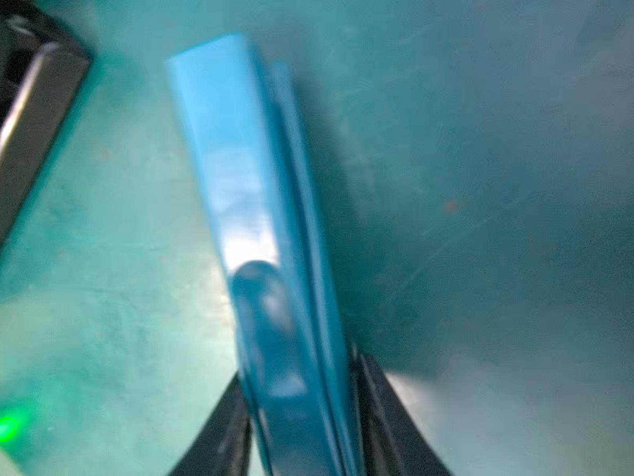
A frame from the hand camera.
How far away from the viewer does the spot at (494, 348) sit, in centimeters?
9.4 centimeters.

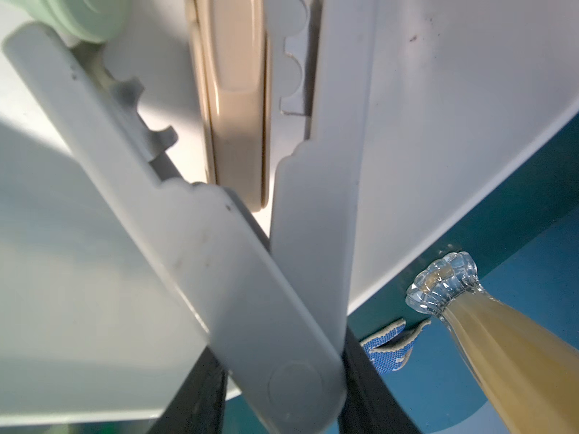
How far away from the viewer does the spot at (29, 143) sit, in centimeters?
9.0 centimeters.

